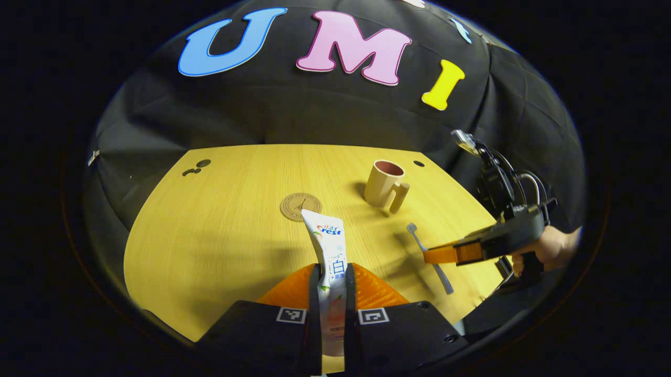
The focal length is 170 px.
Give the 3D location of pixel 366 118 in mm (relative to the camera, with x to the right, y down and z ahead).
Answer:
(112, -311, 553)

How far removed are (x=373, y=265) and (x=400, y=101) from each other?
2.012ft

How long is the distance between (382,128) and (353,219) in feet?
1.512

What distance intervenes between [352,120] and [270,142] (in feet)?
1.011

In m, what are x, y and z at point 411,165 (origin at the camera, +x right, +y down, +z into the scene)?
(0.307, -0.126, 0.620)

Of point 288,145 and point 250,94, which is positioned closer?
point 250,94

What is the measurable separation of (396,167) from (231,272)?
0.416m

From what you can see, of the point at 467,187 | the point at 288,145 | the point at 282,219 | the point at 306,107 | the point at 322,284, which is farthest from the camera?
the point at 467,187

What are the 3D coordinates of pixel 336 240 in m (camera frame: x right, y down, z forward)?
(0.001, 0.045, 0.137)

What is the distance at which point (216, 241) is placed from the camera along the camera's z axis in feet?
0.775

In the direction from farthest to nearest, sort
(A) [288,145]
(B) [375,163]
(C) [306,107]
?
1. (A) [288,145]
2. (C) [306,107]
3. (B) [375,163]

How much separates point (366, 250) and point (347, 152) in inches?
17.22

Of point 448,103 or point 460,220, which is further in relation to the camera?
point 448,103

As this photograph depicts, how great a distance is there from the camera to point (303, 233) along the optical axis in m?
0.296

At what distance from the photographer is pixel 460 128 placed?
2.140ft

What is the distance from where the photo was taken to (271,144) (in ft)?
1.855

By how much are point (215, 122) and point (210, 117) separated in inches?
1.26

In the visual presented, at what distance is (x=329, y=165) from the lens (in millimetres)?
512

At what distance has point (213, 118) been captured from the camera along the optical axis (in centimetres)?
39.1

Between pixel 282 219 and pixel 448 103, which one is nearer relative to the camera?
pixel 282 219

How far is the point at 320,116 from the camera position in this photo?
515 mm

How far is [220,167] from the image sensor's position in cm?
40.8

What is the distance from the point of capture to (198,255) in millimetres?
200
